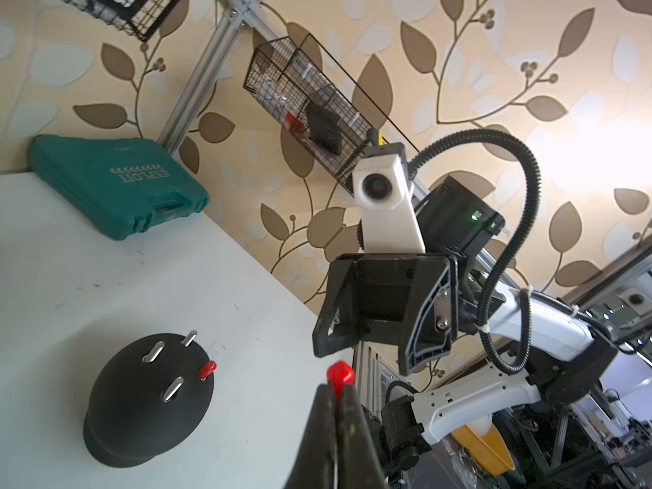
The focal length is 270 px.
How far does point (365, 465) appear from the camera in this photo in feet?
0.199

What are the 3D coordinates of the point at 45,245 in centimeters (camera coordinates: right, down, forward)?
(-40.2, 0.1, 40.9)

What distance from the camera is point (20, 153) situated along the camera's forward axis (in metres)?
0.459

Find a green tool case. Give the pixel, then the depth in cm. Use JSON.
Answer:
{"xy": [115, 186], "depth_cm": 49.7}

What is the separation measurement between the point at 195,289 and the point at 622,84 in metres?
0.936

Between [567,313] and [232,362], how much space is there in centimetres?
53.4

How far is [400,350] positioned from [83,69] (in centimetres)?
61.3

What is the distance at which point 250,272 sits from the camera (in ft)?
2.240

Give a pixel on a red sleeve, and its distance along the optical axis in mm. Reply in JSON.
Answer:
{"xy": [207, 369], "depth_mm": 313}

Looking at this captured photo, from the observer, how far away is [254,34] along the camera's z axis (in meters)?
0.630

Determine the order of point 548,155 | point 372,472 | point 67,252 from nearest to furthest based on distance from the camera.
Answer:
point 372,472, point 67,252, point 548,155

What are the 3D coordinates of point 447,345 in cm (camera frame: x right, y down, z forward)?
(9.8, 7.6, 21.5)

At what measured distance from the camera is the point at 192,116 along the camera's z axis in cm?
71.3

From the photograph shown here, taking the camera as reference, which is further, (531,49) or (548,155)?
(548,155)

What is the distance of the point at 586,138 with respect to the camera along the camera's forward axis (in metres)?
0.564

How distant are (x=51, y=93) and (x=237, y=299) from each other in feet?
1.418

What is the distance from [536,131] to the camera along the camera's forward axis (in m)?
0.579

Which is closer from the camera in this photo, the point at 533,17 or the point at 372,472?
the point at 372,472

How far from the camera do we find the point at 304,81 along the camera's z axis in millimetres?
611
